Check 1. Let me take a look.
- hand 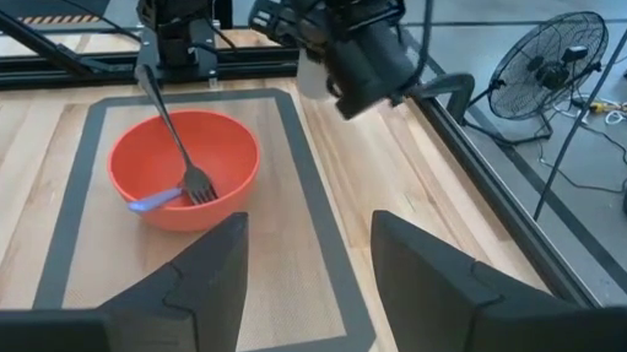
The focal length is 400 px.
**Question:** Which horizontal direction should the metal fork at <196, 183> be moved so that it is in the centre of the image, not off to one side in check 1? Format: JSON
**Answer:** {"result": "right"}

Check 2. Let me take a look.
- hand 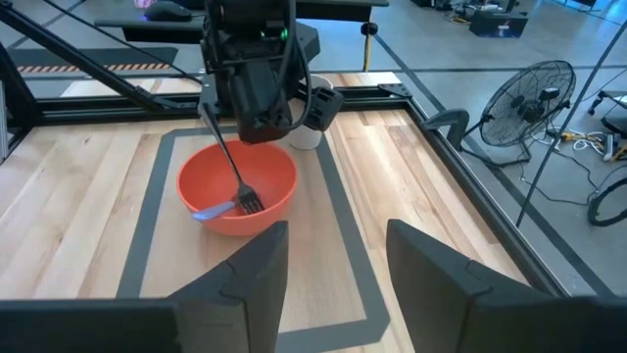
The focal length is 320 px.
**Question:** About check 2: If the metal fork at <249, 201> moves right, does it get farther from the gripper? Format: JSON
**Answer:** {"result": false}

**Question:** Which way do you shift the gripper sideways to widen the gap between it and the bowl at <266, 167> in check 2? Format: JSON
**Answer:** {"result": "right"}

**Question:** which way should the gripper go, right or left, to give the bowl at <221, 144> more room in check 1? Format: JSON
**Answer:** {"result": "right"}

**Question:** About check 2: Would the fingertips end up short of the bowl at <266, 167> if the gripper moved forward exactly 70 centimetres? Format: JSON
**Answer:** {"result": false}

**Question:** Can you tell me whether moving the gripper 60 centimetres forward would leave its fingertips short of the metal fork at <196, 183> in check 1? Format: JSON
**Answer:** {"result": false}

